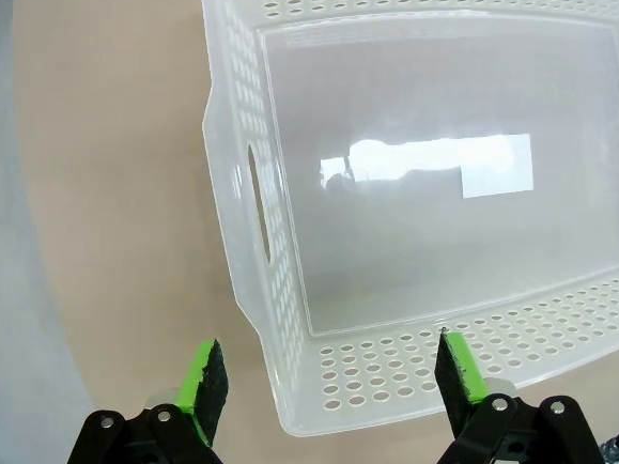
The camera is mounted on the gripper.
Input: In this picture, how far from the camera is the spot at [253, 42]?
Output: Approx. 19.2 cm
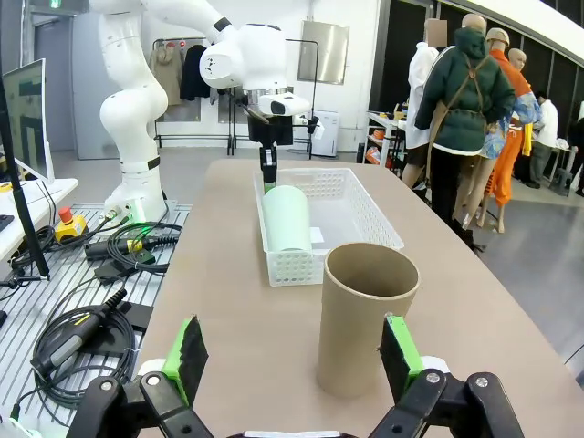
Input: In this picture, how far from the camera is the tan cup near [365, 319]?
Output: Approx. 26.4 cm
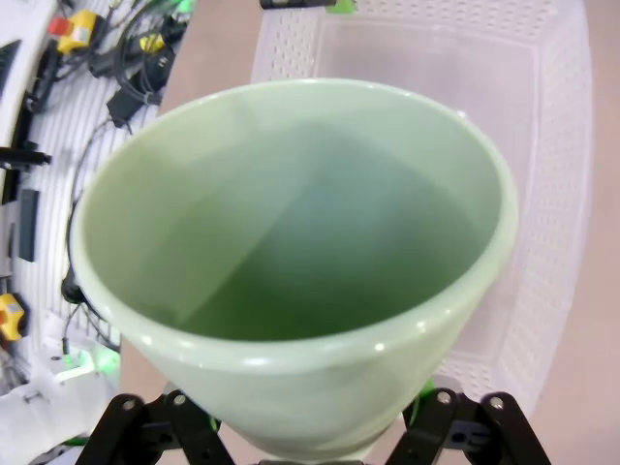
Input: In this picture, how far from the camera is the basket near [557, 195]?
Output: Approx. 23.6 cm
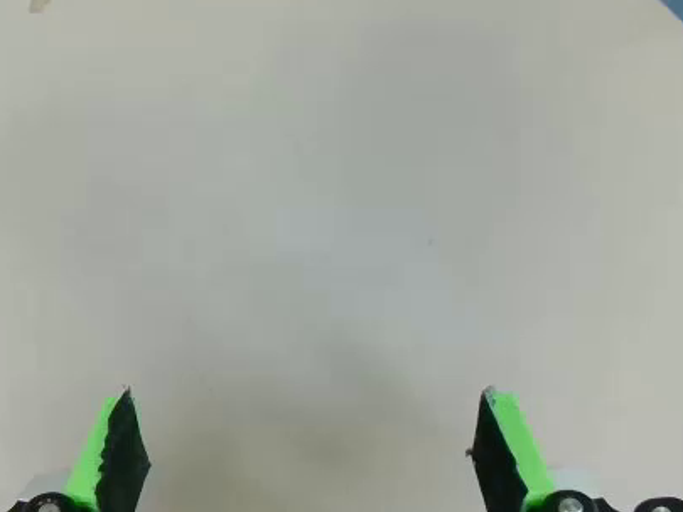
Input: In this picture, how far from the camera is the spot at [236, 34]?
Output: Approx. 26.4 cm
